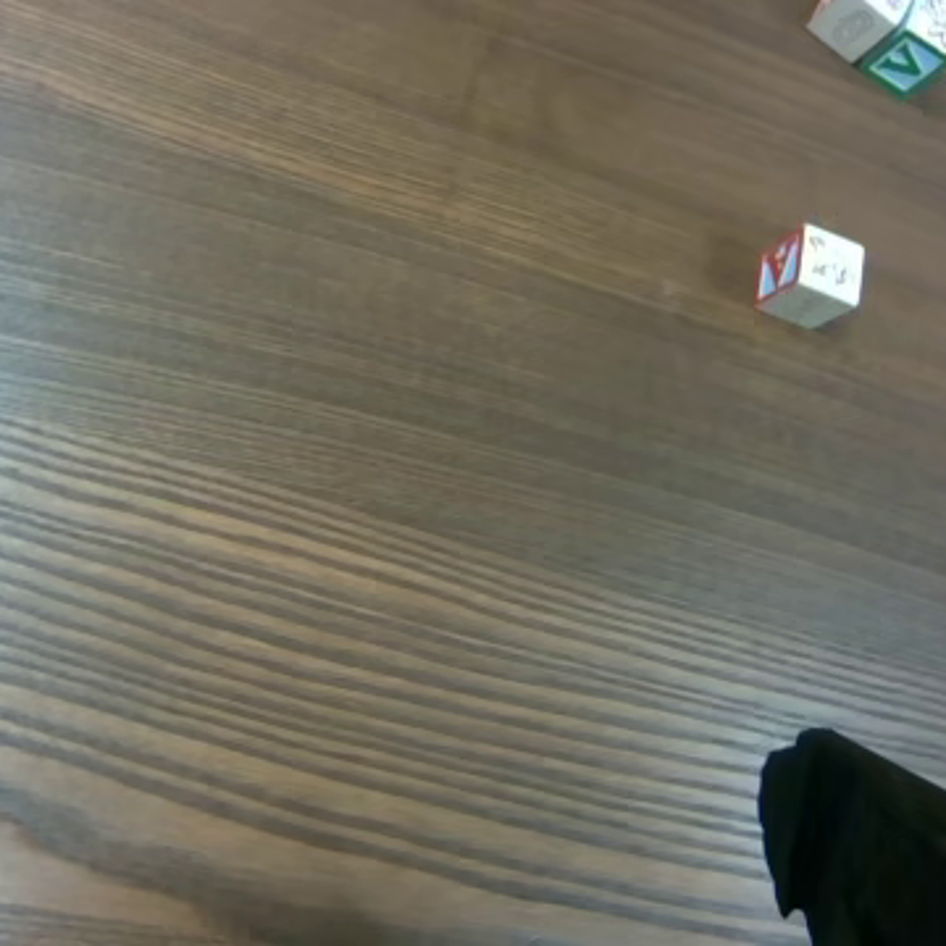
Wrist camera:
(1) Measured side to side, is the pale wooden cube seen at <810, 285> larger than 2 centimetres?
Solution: yes
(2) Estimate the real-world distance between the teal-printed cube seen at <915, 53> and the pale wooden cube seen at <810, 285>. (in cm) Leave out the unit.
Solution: 15.8
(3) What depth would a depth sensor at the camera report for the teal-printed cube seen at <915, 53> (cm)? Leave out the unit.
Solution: 40.5
